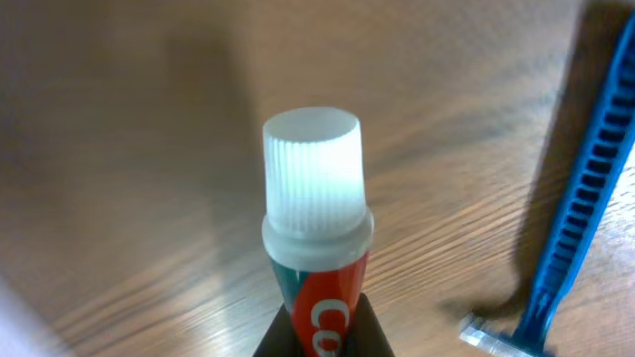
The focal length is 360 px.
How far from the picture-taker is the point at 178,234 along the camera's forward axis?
16.1 cm

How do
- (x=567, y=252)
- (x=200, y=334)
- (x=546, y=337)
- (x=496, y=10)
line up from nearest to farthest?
(x=496, y=10) < (x=567, y=252) < (x=546, y=337) < (x=200, y=334)

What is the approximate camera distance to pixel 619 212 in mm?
119

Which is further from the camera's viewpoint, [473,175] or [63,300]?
[63,300]

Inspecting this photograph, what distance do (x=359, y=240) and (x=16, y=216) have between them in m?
0.193

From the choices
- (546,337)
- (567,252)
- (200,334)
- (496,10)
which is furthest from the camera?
(200,334)

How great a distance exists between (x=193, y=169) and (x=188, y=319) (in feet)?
0.282

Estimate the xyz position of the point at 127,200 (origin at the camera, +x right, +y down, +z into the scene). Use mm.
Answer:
(-84, 10, 159)

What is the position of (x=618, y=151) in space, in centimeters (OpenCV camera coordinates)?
(9.1, -0.8, 11.0)

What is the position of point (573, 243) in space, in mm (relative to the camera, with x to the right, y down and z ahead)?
(86, 22, 122)

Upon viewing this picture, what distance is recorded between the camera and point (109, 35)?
0.425ft

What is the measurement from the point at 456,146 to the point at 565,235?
0.048 metres

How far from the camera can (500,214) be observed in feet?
0.419

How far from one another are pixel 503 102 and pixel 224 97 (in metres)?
0.093

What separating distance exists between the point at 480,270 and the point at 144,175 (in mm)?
141

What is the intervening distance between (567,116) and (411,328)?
0.102 m

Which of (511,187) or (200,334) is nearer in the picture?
(511,187)

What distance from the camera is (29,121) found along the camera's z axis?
15.2 centimetres

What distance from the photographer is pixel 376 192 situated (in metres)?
0.134

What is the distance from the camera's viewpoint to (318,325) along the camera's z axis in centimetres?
6.8

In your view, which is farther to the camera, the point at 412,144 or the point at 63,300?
the point at 63,300

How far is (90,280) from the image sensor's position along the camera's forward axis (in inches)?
7.29

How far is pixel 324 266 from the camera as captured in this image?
0.064 metres
